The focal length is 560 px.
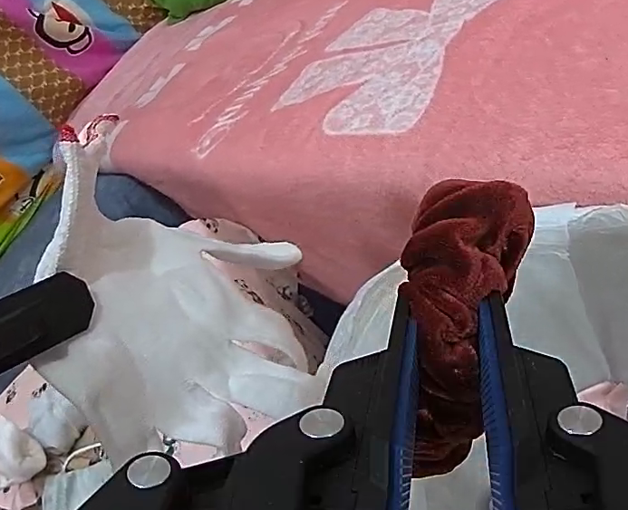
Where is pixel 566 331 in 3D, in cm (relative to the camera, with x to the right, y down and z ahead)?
(17.9, 5.9, 37.5)

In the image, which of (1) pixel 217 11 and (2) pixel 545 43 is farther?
(1) pixel 217 11

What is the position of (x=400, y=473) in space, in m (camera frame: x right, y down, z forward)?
(0.011, 0.032, 0.076)

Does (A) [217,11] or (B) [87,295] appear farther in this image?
(A) [217,11]

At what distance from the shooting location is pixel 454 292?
0.112 metres

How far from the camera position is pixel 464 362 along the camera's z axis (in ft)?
0.362

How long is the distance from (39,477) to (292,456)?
1.549 ft

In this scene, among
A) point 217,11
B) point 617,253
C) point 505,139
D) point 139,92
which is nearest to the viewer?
point 617,253

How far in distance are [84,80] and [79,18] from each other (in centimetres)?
14.0

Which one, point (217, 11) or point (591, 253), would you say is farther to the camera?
point (217, 11)

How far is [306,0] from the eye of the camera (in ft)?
2.632

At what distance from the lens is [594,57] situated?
339 mm

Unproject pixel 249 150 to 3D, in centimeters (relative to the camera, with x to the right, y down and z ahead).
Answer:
(-6.5, -10.0, 54.6)

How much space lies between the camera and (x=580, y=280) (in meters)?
0.321

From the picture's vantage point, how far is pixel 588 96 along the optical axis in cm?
32.0

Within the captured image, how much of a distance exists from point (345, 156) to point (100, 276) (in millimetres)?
293

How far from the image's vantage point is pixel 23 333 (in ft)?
0.459

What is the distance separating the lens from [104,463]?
0.430m

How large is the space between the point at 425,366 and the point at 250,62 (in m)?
0.685

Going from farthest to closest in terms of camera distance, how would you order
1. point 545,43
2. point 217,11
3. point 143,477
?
point 217,11, point 545,43, point 143,477

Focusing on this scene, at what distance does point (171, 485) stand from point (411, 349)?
0.164ft

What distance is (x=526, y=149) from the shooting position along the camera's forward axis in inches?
12.72

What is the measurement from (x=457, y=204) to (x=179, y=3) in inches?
50.52
